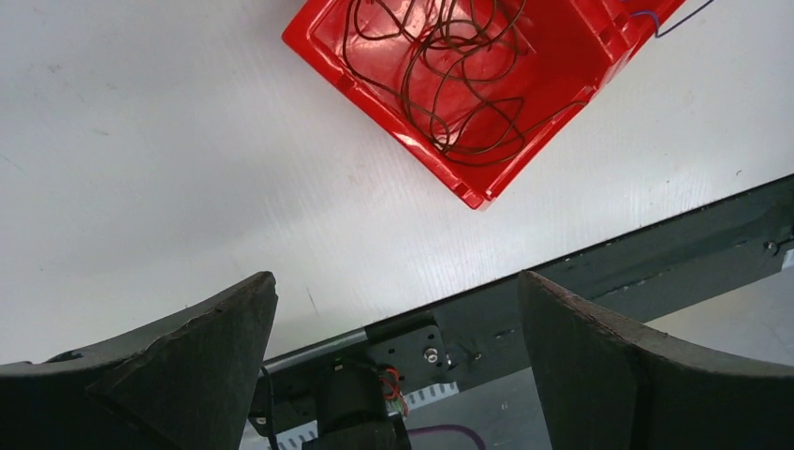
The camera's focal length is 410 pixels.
Distance from the fingertips to the red plastic bin located at (472, 74): 188 mm.
